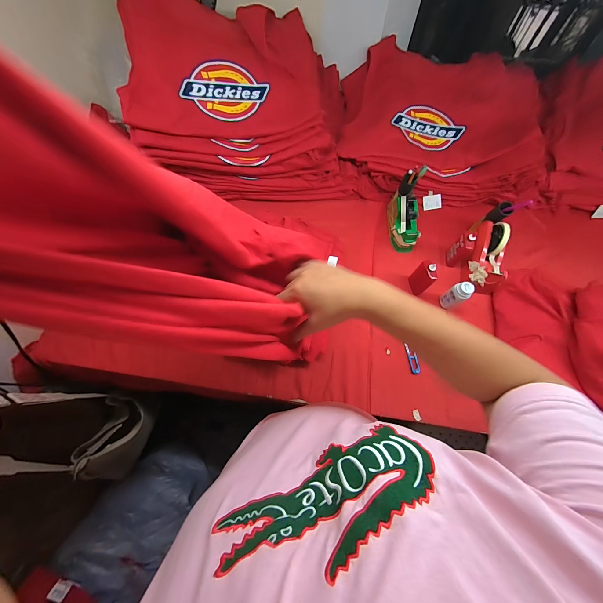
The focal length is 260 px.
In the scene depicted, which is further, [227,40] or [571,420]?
[227,40]

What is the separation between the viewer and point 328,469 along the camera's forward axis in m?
0.256

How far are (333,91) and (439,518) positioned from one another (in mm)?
1077

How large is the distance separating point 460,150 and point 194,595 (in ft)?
3.446

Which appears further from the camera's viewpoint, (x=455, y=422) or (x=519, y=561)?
(x=455, y=422)

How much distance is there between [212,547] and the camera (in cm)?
20.8

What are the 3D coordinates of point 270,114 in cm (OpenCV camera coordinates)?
(-8.9, -53.7, 73.8)

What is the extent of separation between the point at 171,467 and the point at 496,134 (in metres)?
1.445

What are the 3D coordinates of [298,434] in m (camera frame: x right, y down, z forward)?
(-0.004, 0.180, 0.347)

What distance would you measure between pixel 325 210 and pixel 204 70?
0.488 m

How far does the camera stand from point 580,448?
218 mm

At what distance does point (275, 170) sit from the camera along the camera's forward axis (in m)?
0.766

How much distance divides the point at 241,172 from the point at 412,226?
20.83 inches

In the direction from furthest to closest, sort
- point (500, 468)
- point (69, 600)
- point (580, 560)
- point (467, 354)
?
1. point (69, 600)
2. point (467, 354)
3. point (500, 468)
4. point (580, 560)

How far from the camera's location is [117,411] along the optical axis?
0.891 metres

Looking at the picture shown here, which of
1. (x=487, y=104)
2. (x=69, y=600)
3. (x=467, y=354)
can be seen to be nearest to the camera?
(x=467, y=354)

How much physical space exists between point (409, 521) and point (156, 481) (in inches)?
36.02

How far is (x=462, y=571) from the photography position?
0.165 metres

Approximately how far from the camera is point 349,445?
10.73 inches

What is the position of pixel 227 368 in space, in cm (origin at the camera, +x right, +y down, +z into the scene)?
(-18.8, 17.1, 65.7)

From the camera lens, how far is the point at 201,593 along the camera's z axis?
0.596ft

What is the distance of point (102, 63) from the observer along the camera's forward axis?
28.18 inches

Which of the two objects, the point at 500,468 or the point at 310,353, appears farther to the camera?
the point at 310,353
